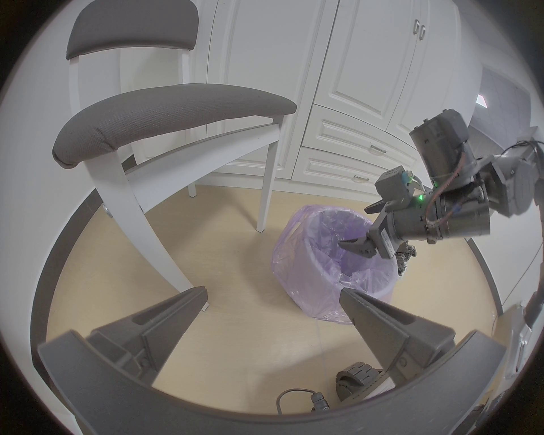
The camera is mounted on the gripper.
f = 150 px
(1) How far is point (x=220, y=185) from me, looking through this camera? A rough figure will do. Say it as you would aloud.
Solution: Seventy-three centimetres
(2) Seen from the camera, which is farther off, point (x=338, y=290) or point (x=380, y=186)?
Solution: Point (x=338, y=290)
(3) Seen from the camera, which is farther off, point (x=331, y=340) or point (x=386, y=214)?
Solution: Point (x=331, y=340)
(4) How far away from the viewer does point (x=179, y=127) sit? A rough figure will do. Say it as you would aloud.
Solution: Eight centimetres
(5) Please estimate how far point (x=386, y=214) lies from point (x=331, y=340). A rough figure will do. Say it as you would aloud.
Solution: Forty centimetres
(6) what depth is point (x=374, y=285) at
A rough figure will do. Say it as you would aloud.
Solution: Twenty-two centimetres
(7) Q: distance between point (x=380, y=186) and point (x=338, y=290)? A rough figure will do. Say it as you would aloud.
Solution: Sixteen centimetres
